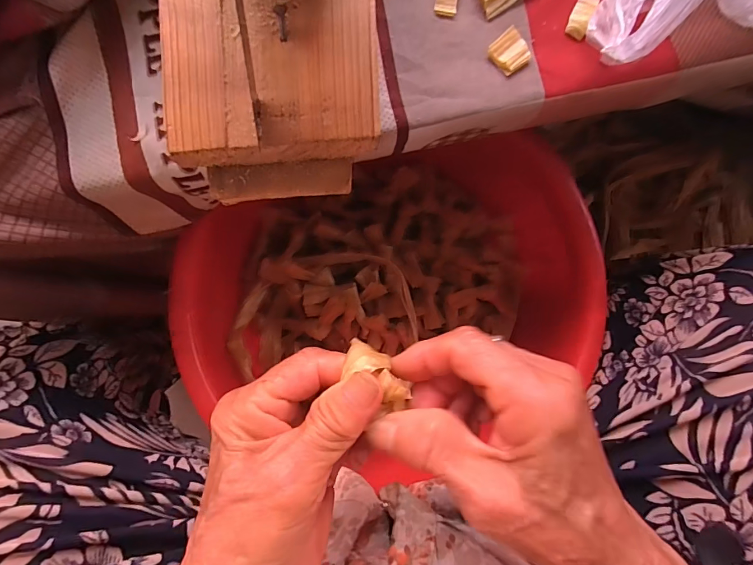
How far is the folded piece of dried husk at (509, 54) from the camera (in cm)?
21.3
